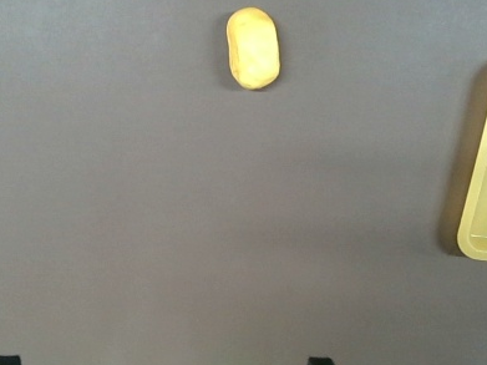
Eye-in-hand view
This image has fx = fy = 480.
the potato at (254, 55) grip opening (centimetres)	5.6
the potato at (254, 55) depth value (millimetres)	550
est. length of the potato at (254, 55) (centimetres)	9.2
